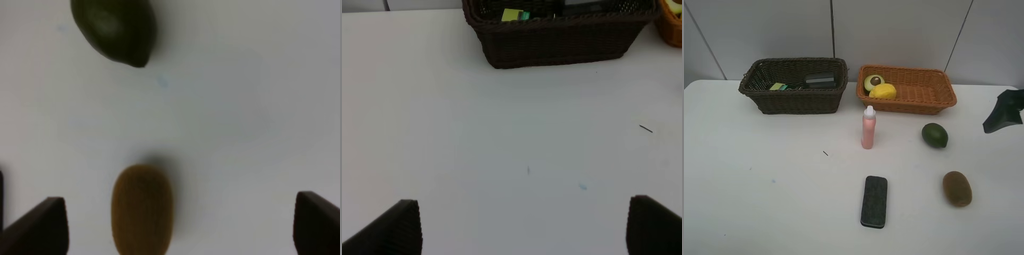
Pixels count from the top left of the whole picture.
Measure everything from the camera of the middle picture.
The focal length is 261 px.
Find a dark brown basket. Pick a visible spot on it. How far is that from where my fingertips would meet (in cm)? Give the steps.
Where the fingertips would meet: at (527, 210), depth ≈ 10.2 cm
Dark brown basket: at (555, 45), depth ≈ 43.0 cm
Ahead = object depth − fingertip depth = 43.0 − 10.2 = 32.8 cm
Right of the fingertips ≈ 6.6 cm
Down from the fingertips ≈ -15.2 cm
Distance = √(ahead² + right² + down²) = √(32.8² + 6.6² + (-15.2)²) = 36.7 cm
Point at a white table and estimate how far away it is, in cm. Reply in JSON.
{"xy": [475, 133], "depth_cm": 39.6}
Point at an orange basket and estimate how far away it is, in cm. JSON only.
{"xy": [672, 24], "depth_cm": 45.9}
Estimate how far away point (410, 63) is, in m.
0.48
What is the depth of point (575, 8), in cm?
48.3
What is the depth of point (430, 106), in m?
0.42
